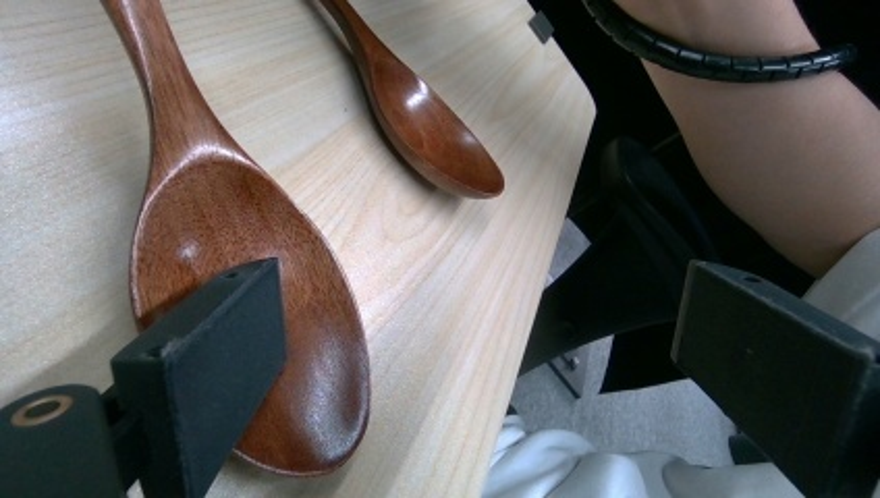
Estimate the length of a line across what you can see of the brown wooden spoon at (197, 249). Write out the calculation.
Physical size ≈ 3.3 cm
Opposite edges: (132, 295), (282, 191)
Apparent size = √((282 − 132)² + (295 − 191)²) = 183 px
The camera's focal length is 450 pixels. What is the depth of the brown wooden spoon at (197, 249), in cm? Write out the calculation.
Distance = focal length × physical size ÷ apparent size = 450 × 3.3 ÷ 183 = 8.1 cm
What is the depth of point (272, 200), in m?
0.092
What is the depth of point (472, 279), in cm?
16.6
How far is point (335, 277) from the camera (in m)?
0.099
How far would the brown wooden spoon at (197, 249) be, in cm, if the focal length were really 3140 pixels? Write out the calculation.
Distance = focal length × physical size ÷ apparent size = 3140 × 3.3 ÷ 183 = 56.6 cm
